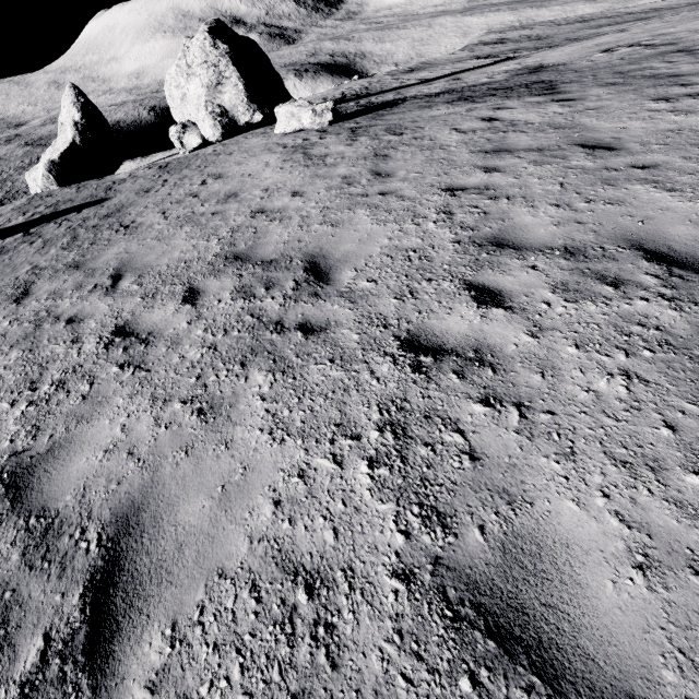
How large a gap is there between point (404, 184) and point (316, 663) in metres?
7.29

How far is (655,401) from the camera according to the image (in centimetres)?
259

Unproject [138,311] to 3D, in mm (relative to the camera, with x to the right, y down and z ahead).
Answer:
(-3165, -564, 5234)

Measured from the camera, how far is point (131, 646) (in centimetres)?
212

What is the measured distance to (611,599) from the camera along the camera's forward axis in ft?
6.05

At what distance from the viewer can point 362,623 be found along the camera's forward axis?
1.98 metres

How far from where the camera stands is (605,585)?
1.88 meters

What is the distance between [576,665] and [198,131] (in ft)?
90.2

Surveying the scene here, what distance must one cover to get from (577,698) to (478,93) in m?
16.8

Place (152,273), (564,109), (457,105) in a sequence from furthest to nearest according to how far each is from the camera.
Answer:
(457,105) → (564,109) → (152,273)

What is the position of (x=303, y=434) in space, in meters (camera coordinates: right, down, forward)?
(-0.40, 0.72, 2.99)

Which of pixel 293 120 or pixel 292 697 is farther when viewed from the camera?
pixel 293 120

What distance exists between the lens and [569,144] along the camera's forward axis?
269 inches

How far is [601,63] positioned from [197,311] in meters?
16.3

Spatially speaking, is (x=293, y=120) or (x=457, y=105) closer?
(x=457, y=105)

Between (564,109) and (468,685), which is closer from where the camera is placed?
(468,685)

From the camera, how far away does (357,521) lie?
7.81 feet

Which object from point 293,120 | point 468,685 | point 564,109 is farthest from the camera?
point 293,120

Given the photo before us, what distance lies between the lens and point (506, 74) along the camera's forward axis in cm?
1595

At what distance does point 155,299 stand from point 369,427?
4288 millimetres

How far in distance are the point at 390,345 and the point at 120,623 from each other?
2.92 metres

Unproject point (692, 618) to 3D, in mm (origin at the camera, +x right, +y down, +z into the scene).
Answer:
(1701, 1333, 1730)

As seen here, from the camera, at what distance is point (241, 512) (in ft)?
8.50
